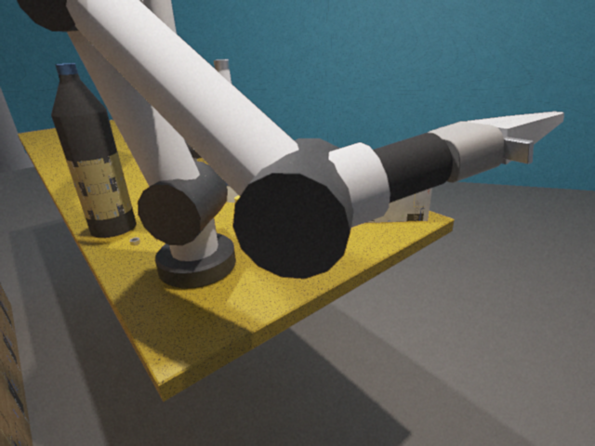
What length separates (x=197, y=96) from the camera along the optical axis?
338 mm

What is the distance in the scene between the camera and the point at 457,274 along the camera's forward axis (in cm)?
196.7

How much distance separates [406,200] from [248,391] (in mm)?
1017

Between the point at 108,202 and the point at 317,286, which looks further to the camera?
the point at 108,202

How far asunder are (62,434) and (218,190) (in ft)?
4.017

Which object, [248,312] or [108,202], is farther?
[108,202]

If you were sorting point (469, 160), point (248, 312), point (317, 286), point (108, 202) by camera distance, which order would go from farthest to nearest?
point (108, 202), point (317, 286), point (248, 312), point (469, 160)

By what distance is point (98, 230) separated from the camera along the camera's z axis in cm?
70.8

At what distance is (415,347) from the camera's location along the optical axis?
1.518 meters

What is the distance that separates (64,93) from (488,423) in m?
1.481

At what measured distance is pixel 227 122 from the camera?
1.070ft

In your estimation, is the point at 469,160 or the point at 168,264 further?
the point at 168,264

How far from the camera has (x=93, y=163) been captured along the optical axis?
0.651 metres

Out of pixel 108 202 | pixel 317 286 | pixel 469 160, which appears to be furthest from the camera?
pixel 108 202

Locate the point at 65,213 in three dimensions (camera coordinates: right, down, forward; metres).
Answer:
(-0.528, -0.022, 0.831)

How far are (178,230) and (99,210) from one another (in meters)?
0.269

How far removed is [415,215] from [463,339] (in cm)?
108.2

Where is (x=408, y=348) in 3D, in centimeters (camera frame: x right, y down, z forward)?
(46.1, 52.2, 151.5)

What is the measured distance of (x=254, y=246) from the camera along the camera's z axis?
0.305 metres

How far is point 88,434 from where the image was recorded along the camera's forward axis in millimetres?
1234

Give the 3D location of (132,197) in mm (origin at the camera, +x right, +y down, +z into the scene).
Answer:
(-408, -63, 902)

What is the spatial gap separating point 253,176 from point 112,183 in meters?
0.483

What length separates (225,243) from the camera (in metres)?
0.604
